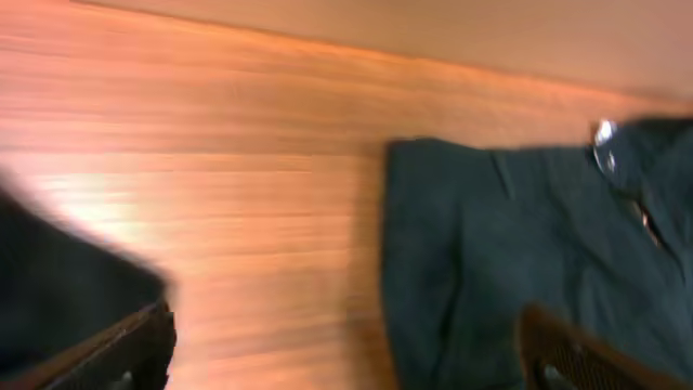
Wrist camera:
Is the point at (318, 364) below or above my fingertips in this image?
below
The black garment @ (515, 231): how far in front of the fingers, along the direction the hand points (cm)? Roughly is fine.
18
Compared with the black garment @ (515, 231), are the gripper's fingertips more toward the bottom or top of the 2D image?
bottom
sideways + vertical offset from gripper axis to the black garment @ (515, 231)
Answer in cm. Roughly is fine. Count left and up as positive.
[-14, -9]
